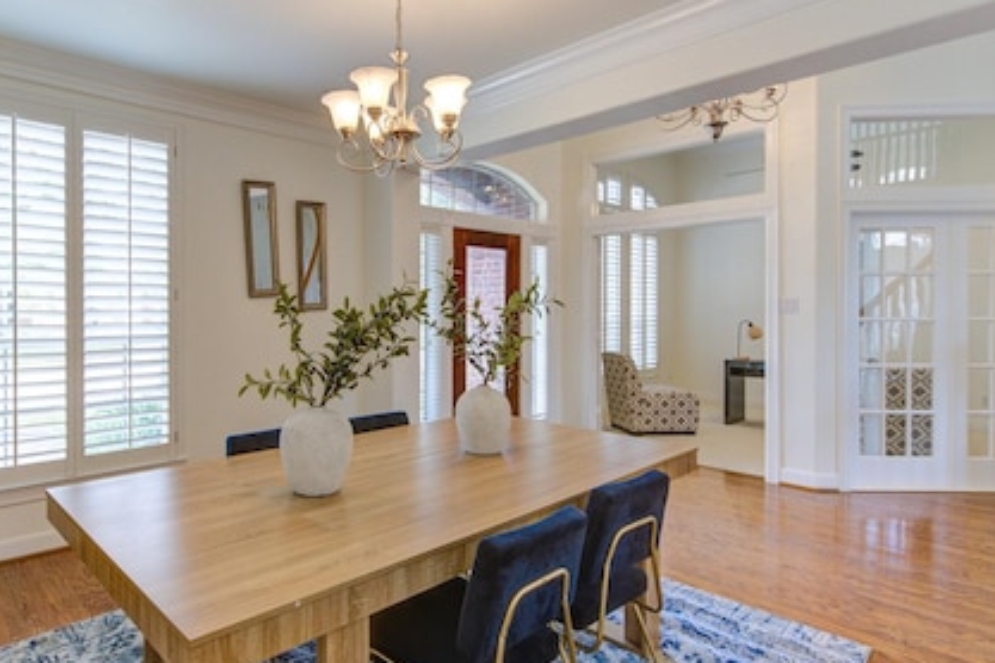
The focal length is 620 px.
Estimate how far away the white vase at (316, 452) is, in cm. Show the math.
Edge pixels: (316, 407), (316, 497)
True size ≈ 26.4 cm
Size in the image = 497 - 407 = 90 px
Distance = focal length × true size / size in the image = 620 × 26.4 / 90 = 181.9 cm
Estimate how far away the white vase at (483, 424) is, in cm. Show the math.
Edge pixels: (483, 384), (483, 456)
True size ≈ 27.3 cm
Size in the image = 456 - 384 = 72 px
Distance = focal length × true size / size in the image = 620 × 27.3 / 72 = 235.1 cm
